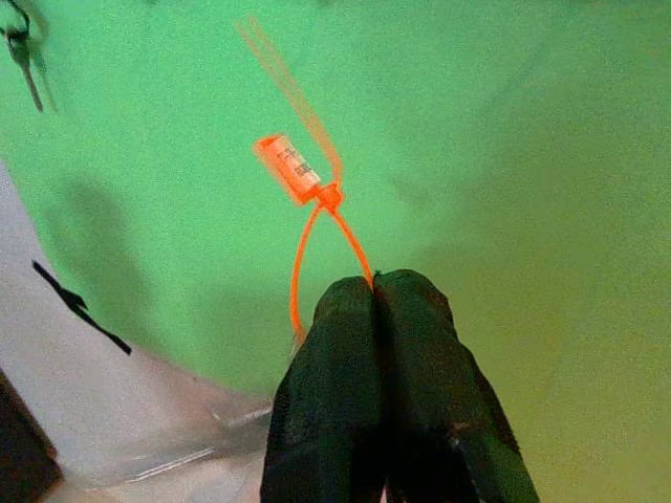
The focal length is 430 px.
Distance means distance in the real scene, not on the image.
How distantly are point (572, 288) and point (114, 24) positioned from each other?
225mm

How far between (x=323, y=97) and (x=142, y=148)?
11.9 cm

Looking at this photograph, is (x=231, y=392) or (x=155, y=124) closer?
(x=155, y=124)

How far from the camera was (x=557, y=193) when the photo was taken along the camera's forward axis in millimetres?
140

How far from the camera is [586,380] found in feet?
0.563

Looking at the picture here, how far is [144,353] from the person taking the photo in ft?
1.211

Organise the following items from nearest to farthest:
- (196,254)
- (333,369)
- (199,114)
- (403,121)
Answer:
(333,369), (403,121), (199,114), (196,254)

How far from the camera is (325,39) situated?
15.2cm

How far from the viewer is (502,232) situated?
15.6 cm

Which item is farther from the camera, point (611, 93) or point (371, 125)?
point (371, 125)

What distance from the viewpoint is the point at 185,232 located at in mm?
249

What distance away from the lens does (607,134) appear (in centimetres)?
12.5

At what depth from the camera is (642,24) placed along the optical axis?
0.109 metres

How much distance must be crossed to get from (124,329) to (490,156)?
336 mm

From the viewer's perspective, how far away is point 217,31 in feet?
0.559

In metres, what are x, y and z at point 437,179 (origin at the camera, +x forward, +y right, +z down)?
(0.158, 0.038, -0.025)

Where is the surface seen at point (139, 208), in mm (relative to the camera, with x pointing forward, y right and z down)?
(258, -119, -23)

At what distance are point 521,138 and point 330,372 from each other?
0.360 feet

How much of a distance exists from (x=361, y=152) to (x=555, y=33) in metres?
0.075

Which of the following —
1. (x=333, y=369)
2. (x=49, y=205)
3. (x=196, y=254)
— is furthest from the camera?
(x=49, y=205)

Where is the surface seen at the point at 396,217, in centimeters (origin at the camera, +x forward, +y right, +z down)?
(17.4, 2.5, -1.2)

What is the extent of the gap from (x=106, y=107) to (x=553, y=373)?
252 millimetres
